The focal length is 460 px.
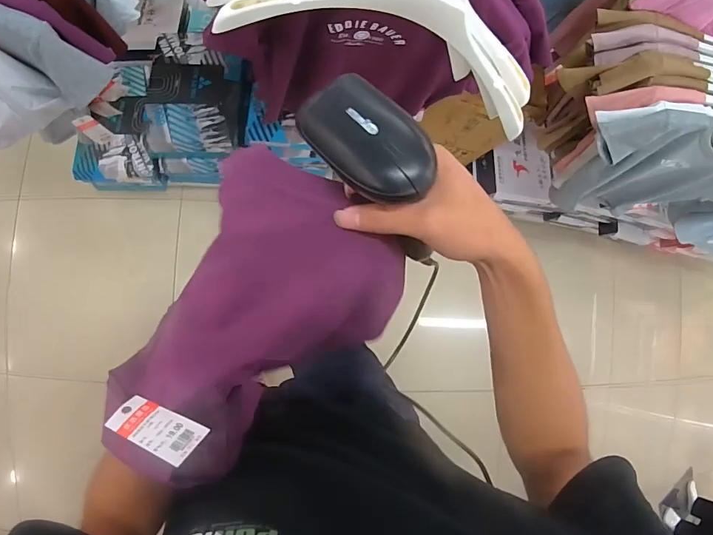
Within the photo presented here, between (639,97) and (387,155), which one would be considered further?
(639,97)

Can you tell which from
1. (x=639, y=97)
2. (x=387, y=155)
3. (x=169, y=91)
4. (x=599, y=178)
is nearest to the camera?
(x=387, y=155)

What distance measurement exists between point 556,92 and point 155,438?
3.251 ft

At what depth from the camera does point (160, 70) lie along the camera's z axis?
3.063 ft

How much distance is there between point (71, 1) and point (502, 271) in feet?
1.803

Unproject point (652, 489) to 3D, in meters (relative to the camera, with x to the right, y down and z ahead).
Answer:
(1.545, 1.061, 1.741)

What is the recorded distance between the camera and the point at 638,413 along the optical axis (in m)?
1.695

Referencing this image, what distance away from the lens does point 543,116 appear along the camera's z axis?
925 mm

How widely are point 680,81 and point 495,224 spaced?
577 millimetres

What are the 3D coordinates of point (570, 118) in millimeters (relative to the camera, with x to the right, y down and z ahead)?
(454, -324, 852)

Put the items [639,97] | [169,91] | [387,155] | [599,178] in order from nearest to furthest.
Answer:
[387,155]
[639,97]
[599,178]
[169,91]

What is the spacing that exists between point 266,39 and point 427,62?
0.765ft

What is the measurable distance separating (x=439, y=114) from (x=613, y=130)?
0.387 metres

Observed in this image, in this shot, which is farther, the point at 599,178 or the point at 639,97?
the point at 599,178

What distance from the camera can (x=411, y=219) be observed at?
309 millimetres

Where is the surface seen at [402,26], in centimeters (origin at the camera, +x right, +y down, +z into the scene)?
(6.8, -33.0, 55.5)

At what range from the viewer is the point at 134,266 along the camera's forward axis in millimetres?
1427

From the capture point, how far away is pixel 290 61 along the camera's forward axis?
24.28 inches

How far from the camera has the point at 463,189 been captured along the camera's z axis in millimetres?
314

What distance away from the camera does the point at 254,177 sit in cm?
32.6

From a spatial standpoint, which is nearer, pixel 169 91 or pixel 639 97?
pixel 639 97

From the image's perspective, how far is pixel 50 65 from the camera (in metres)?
0.409

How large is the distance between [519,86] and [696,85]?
1.311 ft
